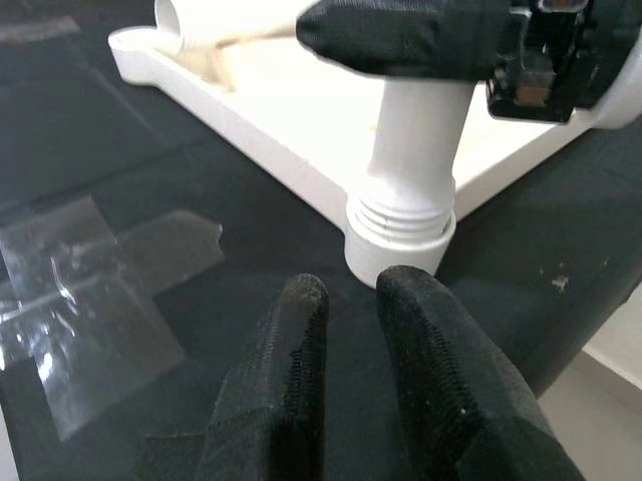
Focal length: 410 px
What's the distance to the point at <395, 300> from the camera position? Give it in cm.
Roughly 8.9 cm.
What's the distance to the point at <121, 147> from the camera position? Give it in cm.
Roughly 29.9 cm.
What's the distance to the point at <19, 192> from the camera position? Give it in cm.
Roughly 25.7 cm.
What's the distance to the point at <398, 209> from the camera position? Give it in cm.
Roughly 17.8 cm.
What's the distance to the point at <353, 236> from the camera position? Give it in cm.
Roughly 20.0 cm.
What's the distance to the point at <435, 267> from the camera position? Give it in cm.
Roughly 20.9 cm.
